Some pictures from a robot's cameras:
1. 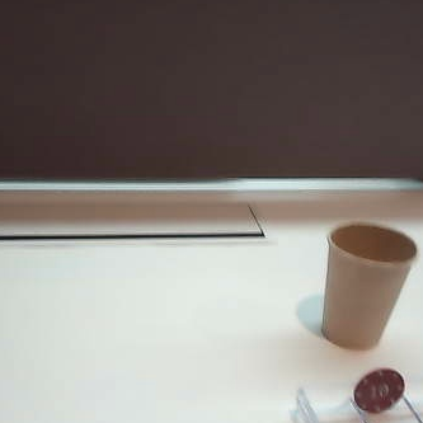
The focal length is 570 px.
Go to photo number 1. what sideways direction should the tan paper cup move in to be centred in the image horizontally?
Left.
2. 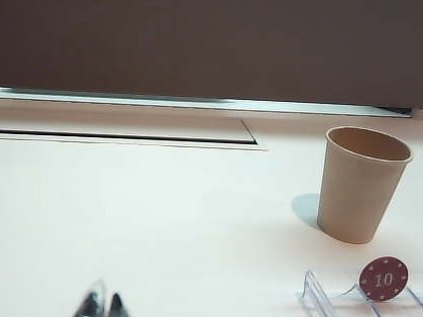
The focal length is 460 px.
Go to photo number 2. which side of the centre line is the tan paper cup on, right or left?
Right.
